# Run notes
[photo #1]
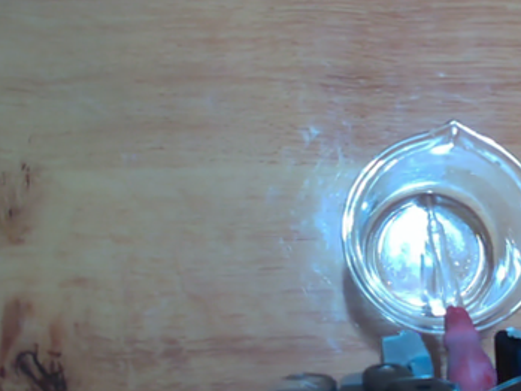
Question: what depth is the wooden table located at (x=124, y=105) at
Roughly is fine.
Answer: 352 mm

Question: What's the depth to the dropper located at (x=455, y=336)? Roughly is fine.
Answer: 204 mm

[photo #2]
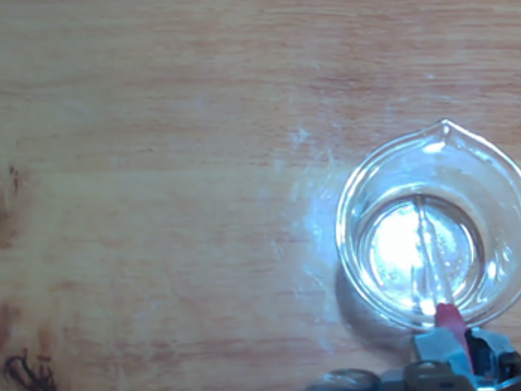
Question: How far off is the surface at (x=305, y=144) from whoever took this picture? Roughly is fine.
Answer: 333 mm

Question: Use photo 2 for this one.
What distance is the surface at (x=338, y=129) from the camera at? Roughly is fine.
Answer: 332 mm

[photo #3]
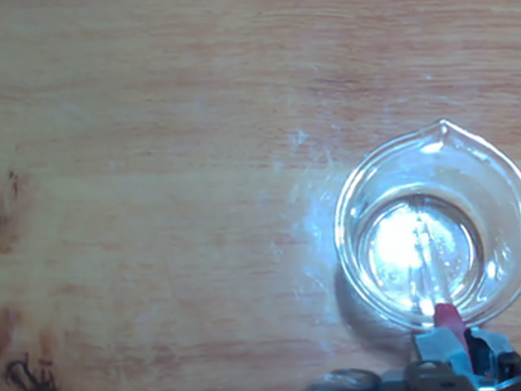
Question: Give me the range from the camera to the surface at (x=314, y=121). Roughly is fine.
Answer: 336 mm

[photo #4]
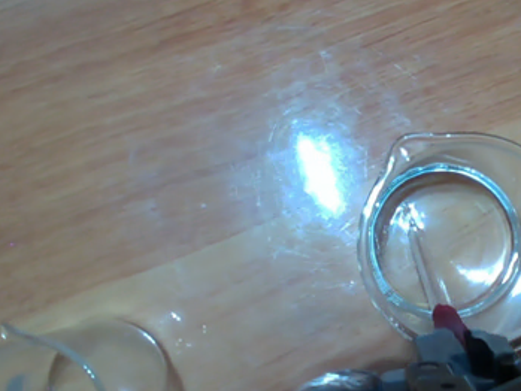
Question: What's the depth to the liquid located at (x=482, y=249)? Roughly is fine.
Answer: 324 mm

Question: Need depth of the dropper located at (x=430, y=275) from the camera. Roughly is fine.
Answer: 327 mm

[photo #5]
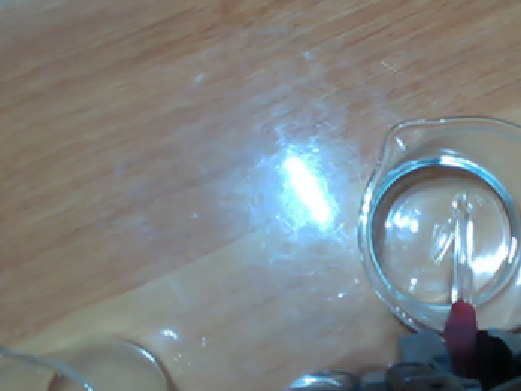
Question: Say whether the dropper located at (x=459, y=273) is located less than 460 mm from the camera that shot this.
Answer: yep

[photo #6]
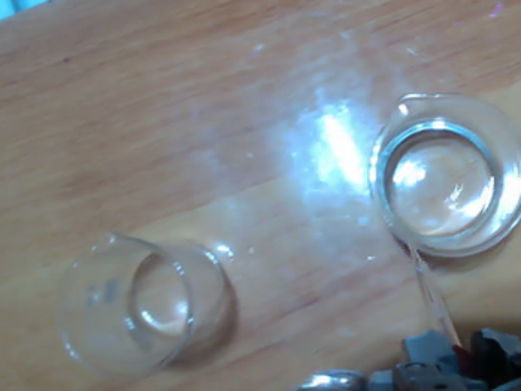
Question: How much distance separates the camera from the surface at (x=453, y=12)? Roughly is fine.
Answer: 422 mm

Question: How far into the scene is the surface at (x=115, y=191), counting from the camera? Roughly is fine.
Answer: 455 mm

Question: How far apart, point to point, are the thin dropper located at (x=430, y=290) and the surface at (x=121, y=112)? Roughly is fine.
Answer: 231 mm

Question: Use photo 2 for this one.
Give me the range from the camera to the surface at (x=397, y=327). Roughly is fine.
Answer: 309 mm

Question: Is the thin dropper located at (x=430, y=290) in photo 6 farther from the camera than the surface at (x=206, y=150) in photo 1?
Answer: yep

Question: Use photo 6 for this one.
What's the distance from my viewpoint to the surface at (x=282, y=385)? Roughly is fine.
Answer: 430 mm

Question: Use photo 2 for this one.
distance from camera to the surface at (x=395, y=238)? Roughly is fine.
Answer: 316 mm

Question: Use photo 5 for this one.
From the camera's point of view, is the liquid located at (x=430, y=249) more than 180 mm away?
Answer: yep

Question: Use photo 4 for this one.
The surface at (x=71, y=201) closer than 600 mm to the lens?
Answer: yep

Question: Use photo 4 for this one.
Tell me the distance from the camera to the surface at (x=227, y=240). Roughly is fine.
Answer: 347 mm

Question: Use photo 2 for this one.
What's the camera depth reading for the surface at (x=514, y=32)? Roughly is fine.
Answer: 328 mm

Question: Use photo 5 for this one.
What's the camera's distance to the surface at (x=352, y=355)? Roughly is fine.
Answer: 325 mm

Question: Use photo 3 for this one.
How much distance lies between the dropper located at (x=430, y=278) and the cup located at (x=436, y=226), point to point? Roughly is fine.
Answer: 25 mm

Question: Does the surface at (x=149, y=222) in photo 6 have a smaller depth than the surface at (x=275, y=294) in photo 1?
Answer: nope

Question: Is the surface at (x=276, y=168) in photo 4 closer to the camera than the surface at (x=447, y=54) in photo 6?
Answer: yep

